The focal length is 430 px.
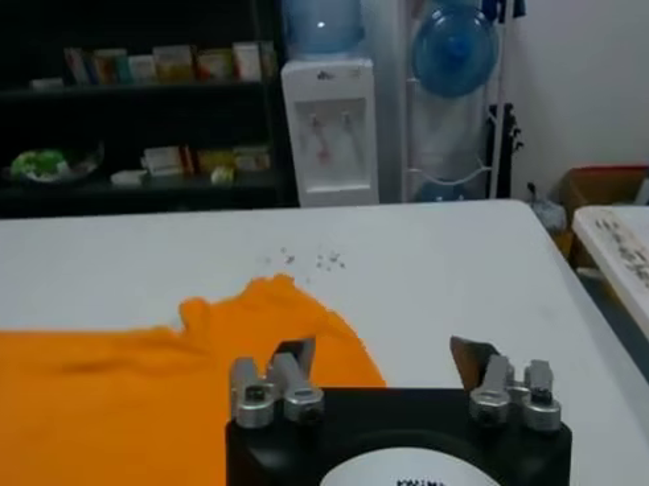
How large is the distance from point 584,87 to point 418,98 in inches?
26.84

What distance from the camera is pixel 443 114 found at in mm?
1788

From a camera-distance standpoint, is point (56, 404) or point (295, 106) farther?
point (295, 106)

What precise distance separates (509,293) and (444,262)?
9.0 cm

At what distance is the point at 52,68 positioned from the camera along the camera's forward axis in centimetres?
187.8

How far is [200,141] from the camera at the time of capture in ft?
6.37

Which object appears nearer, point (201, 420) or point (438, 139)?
point (201, 420)

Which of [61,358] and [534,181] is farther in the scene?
[534,181]

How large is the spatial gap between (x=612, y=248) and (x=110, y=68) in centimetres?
189.5

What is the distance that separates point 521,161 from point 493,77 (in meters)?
0.41

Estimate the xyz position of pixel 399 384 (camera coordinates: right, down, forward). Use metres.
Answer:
(0.065, 0.121, 0.364)

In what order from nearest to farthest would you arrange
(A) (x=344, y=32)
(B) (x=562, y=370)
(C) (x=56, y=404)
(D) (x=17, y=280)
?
1. (B) (x=562, y=370)
2. (C) (x=56, y=404)
3. (D) (x=17, y=280)
4. (A) (x=344, y=32)

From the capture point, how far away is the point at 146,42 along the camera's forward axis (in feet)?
5.86

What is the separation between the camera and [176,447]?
34.1 cm

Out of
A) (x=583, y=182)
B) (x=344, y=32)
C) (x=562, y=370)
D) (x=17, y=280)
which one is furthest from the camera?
(x=583, y=182)

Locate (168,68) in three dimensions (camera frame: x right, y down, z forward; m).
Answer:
(-0.591, -0.669, 1.710)

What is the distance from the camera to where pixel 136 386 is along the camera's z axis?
0.40m

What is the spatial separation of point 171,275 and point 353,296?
9.44 inches

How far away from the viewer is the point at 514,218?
0.59 metres

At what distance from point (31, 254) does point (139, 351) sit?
33.3 cm

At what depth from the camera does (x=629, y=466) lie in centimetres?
27.4

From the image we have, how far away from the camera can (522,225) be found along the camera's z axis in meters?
0.56

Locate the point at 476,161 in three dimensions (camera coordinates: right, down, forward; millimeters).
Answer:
(676, -360, 1864)
